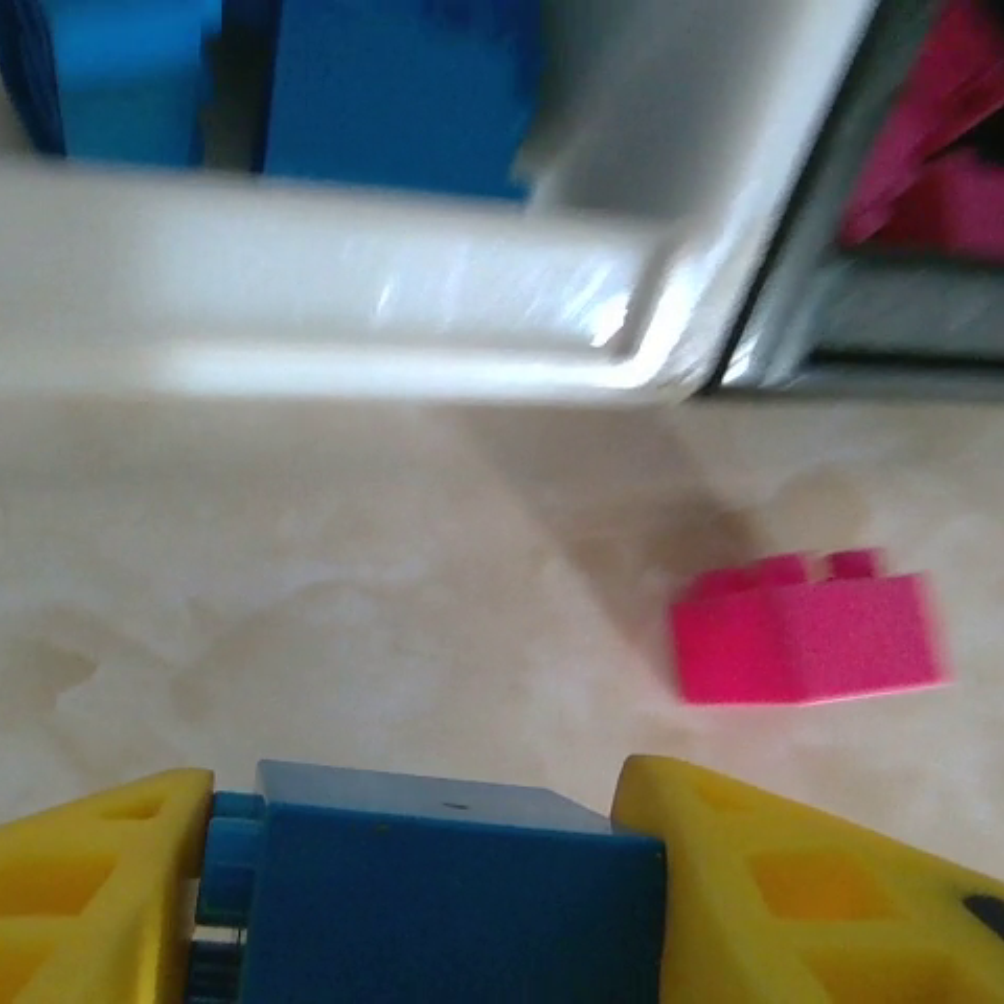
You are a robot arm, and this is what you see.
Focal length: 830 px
Measured from the camera, the farther of the loose pink lego near <808, 630> and the blue lego near <444, 881> is the loose pink lego.
